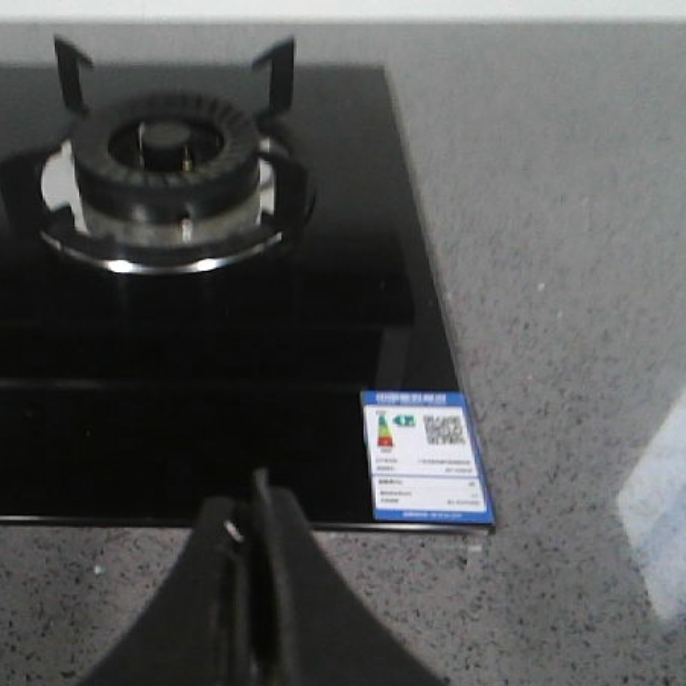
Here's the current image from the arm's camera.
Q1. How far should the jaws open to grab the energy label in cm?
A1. about 4.7 cm

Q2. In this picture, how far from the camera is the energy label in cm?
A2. about 31.2 cm

